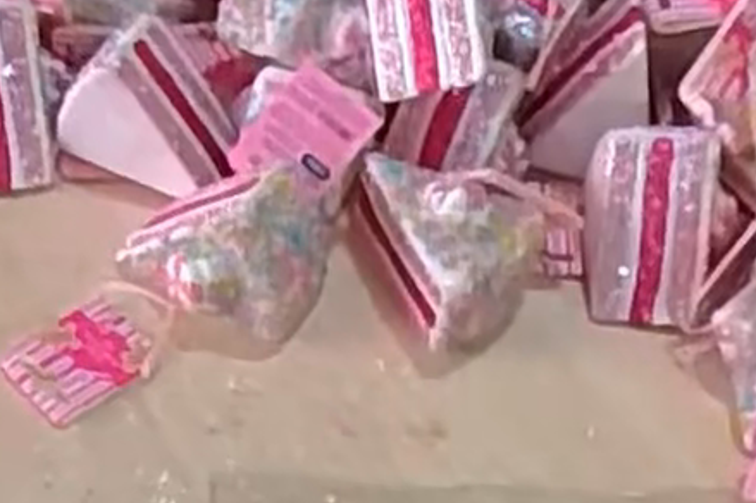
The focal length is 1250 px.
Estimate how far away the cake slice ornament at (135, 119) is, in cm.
61.1
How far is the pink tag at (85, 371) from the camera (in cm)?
55.3
